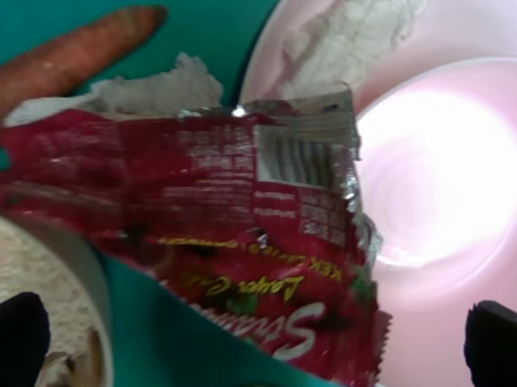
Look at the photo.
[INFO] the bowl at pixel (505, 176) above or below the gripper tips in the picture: Above
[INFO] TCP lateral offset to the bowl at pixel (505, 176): Right: 10.7 cm
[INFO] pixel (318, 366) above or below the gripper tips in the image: Below
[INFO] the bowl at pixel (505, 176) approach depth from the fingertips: 9.6 cm
